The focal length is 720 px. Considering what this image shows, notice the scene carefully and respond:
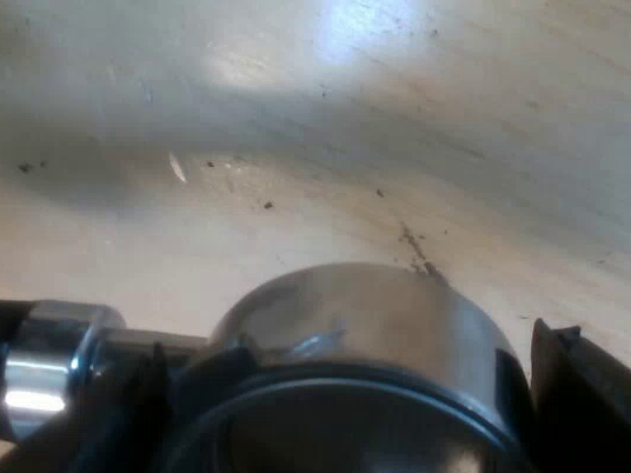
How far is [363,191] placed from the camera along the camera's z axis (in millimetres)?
217

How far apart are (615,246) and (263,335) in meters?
0.136

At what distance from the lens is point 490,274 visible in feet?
0.718

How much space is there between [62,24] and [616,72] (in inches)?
6.18

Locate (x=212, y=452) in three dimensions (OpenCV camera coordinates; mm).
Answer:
(-17, 36, 121)

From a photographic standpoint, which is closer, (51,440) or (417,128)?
(51,440)

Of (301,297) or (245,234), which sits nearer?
(301,297)

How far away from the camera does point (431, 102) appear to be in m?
0.203

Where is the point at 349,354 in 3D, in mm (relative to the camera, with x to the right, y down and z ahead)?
(5, 17, 101)

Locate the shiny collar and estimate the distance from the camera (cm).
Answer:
[44, 364], 12.9 cm

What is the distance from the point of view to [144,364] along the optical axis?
0.103 m

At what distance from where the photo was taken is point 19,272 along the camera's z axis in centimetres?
25.4

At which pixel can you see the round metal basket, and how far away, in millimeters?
[357,317], 113 millimeters

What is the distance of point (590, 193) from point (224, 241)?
113 mm

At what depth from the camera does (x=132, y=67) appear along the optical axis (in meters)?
0.217

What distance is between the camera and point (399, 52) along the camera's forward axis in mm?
199

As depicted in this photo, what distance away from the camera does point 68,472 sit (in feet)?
0.259

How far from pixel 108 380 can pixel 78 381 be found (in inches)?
1.43

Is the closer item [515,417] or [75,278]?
[515,417]
